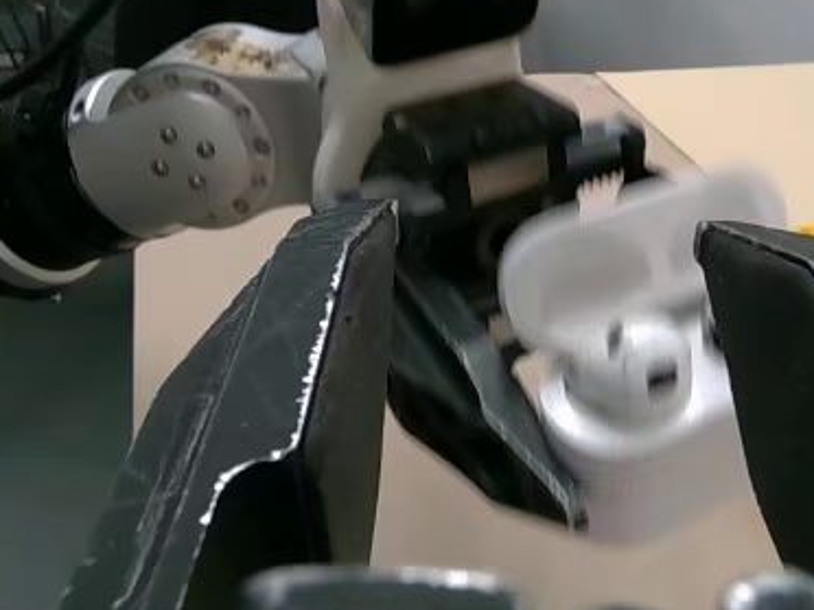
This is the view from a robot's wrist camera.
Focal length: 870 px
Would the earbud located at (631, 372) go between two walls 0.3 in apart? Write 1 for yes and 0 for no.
0
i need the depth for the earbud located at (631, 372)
around 12.4 cm
